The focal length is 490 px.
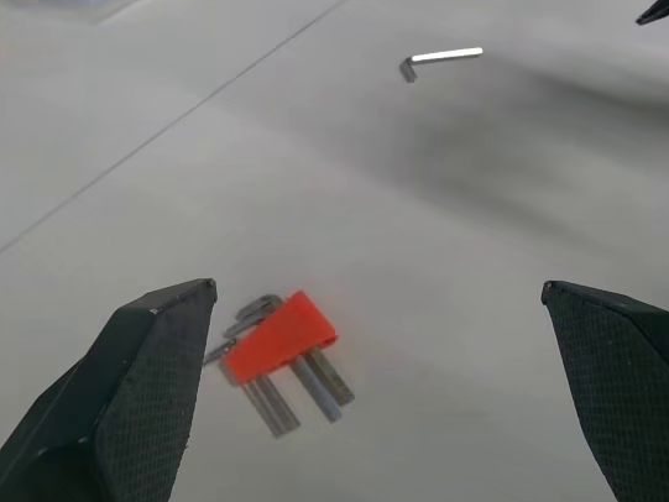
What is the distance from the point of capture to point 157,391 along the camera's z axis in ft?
0.23

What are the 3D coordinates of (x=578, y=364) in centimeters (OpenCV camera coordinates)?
(4.5, 2.1, 8.9)

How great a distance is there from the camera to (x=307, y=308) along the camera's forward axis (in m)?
0.23

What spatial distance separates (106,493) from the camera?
58 millimetres

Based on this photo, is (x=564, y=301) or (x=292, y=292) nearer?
(x=564, y=301)

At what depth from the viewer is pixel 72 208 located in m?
0.29

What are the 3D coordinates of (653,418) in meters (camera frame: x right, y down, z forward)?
(0.045, 0.024, 0.067)

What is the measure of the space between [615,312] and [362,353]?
0.14 meters

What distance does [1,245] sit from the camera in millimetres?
274

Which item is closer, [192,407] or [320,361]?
[192,407]

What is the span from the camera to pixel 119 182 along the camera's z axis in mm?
299

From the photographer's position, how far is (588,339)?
0.09 meters

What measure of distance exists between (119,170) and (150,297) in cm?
24.7

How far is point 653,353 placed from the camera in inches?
2.66

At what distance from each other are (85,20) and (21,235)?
251 mm

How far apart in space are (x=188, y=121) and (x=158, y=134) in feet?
0.07

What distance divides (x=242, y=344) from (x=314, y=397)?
4.2 centimetres

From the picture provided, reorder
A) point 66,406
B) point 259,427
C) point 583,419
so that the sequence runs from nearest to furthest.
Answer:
point 66,406 → point 583,419 → point 259,427

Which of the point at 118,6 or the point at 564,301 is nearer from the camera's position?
the point at 564,301

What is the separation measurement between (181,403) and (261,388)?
5.23 inches

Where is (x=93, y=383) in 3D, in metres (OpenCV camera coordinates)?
(-0.030, 0.017, 0.061)

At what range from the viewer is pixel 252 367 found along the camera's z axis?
215 mm

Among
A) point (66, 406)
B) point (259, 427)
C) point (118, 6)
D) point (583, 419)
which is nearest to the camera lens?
point (66, 406)
